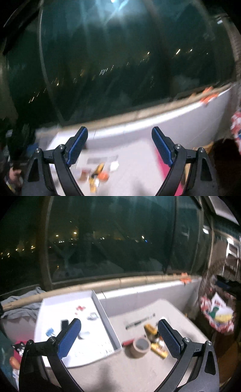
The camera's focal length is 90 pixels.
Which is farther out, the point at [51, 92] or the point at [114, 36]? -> The point at [51, 92].
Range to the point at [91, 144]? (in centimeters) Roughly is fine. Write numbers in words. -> Fifty-eight centimetres.
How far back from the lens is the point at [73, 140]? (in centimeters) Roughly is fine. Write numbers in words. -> Eight centimetres.
